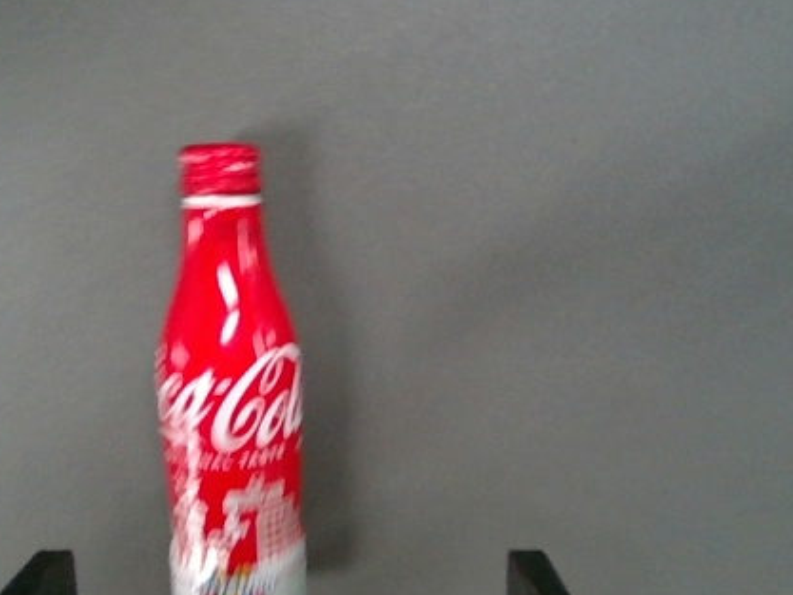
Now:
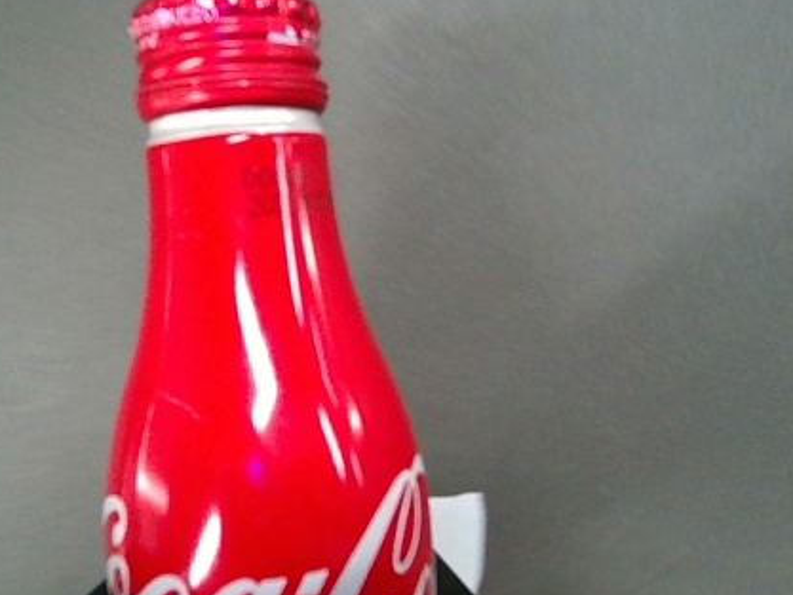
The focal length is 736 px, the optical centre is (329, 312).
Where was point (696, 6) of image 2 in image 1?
[442, 87]
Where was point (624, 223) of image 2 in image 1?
[384, 218]
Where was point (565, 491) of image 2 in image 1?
[333, 379]
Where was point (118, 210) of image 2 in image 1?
[64, 176]
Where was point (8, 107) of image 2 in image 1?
out of view
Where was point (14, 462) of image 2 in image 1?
out of view
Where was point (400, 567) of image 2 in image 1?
moved
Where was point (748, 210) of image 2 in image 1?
[460, 218]
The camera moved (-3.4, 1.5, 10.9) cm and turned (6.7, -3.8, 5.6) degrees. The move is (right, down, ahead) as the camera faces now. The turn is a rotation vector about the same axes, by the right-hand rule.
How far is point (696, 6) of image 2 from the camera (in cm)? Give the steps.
Same point in image 1: (442, 87)
Lens distortion: small
Corrected for the turn = (442, 87) rotated by (-6.7, 3.8, -5.6) degrees = (470, 164)
Disparity in x = 470 - 696 = -226 px
Pixels from centre = 470 - 329 = 141 px
Depth = (focal length · move right - pixels from centre · move ahead) / disparity = (736 · (-3.4) - 141 · 10.9) / (-226) = (-2502.4 - 1536.9) / (-226) = -4039.3 / (-226) = 17.9 cm
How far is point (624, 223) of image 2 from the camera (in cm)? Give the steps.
Same point in image 1: (384, 218)
Lens distortion: small
Corrected for the turn = (384, 218) rotated by (-6.7, 3.8, -5.6) degrees = (427, 297)
Disparity in x = 427 - 624 = -197 px
Pixels from centre = 427 - 329 = 98 px
Depth = (focal length · move right - pixels from centre · move ahead) / disparity = (736 · (-3.4) - 98 · 10.9) / (-197) = (-2502.4 - 1068.2) / (-197) = -3570.6 / (-197) = 18.1 cm
